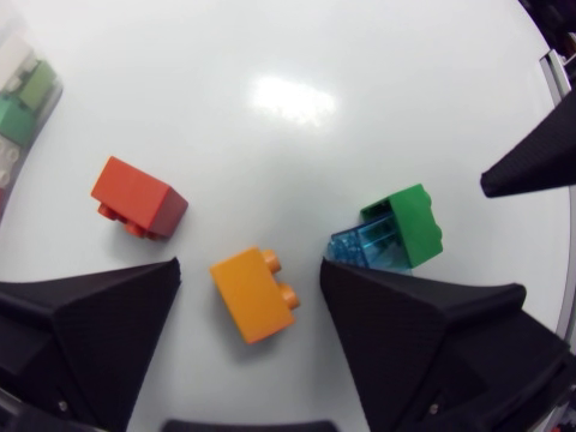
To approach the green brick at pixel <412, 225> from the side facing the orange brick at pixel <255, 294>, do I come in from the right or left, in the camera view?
Left
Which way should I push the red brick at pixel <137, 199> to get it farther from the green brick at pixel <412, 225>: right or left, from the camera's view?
Left
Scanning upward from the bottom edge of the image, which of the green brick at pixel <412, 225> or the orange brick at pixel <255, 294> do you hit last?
The green brick
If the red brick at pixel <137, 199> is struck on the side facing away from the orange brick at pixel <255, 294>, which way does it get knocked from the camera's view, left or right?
Right
